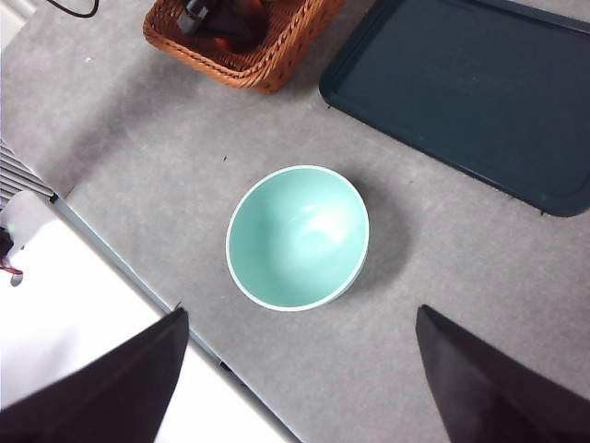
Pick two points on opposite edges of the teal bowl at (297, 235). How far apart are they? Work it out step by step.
True size ≈ 11.6 cm
Opposite edges: (226, 238), (368, 238)
Apparent size = 368 - 226 = 142 px
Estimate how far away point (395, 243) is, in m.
0.35
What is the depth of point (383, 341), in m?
0.33
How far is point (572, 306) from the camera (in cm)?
29.6
